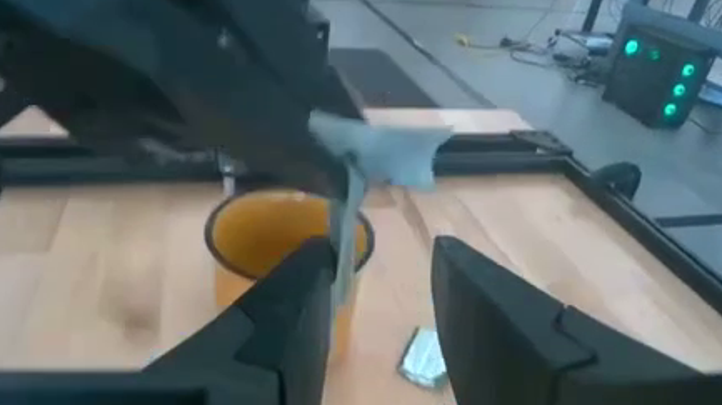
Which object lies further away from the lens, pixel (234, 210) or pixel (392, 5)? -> pixel (392, 5)
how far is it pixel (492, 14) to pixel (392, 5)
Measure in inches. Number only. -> 36.7
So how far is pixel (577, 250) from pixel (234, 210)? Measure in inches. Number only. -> 14.3
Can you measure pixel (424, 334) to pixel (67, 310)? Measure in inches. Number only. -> 10.7
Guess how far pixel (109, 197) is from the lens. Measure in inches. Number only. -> 20.9
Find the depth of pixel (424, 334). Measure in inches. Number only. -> 17.1
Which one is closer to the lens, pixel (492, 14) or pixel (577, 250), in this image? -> pixel (577, 250)
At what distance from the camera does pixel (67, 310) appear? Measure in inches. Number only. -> 15.8
